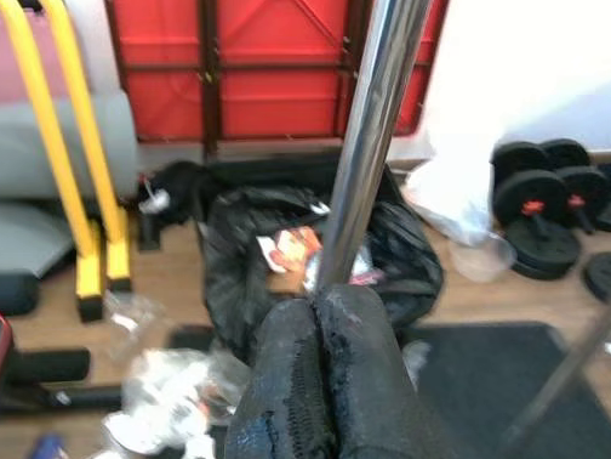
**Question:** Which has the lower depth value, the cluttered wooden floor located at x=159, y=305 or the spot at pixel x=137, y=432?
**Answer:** The spot at pixel x=137, y=432.

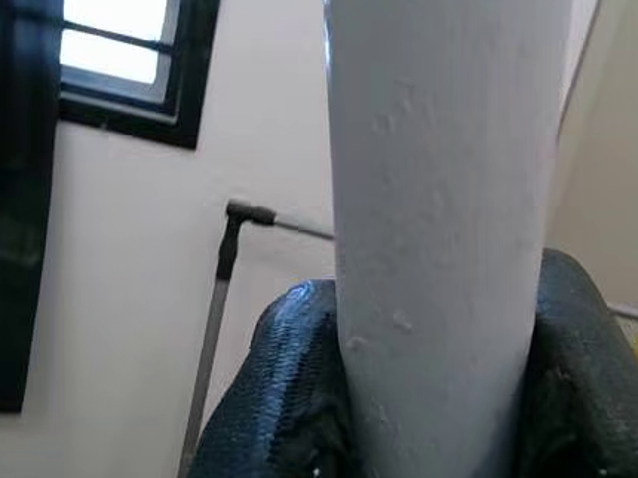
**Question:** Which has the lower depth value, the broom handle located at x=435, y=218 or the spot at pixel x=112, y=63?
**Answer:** The broom handle located at x=435, y=218.

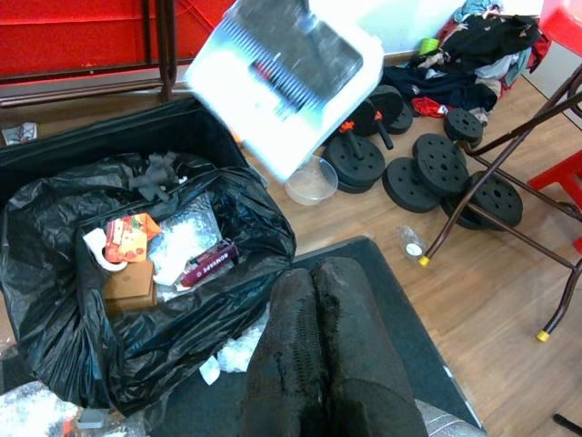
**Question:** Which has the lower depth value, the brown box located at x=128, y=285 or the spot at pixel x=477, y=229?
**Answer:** The brown box located at x=128, y=285.

